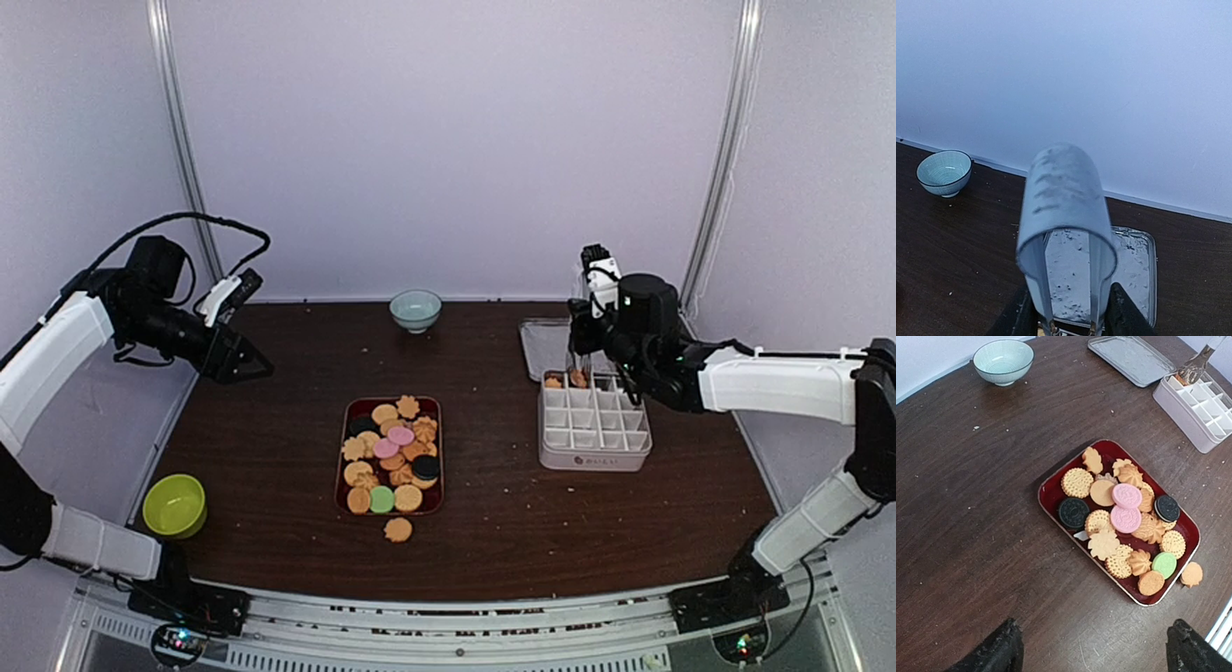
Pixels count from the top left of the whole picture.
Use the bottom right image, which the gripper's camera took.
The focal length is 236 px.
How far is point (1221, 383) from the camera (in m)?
0.594
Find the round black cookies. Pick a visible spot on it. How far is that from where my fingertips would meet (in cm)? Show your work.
Where the fingertips would meet: at (1094, 633), depth ≈ 9.3 cm
Round black cookies: at (1073, 513), depth ≈ 32.9 cm
Forward = object depth − fingertip depth = 32.9 − 9.3 = 23.6 cm
Right of the fingertips ≈ -2.7 cm
Down from the fingertips ≈ -4.9 cm
Distance = √(forward² + right² + down²) = √(23.6² + (-2.7)² + (-4.9)²) = 24.3 cm
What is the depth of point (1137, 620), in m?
0.318
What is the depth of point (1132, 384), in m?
0.470
